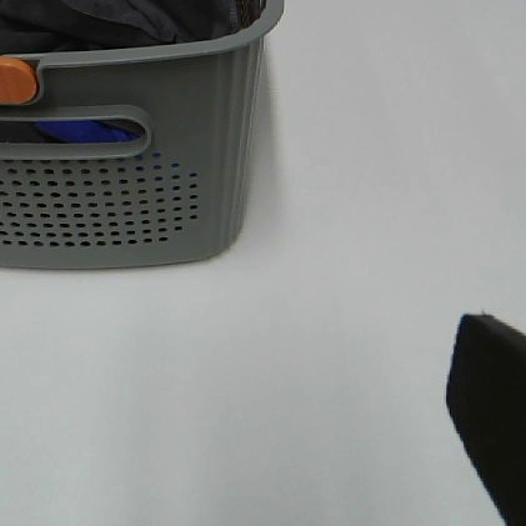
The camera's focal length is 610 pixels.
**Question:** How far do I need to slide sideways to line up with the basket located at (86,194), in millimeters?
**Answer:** 68 mm left, approximately.

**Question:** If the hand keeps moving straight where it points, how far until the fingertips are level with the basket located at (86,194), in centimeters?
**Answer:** Roughly 24 cm ahead of the tips.

